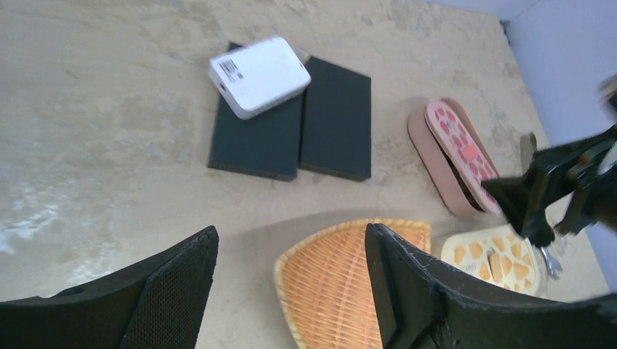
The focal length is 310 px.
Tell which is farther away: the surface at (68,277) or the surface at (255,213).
surface at (255,213)
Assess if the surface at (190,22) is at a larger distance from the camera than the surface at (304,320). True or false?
true
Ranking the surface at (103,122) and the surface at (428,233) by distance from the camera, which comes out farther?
surface at (428,233)
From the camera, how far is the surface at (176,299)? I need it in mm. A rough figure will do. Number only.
95
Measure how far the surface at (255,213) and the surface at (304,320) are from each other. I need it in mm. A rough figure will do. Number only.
126
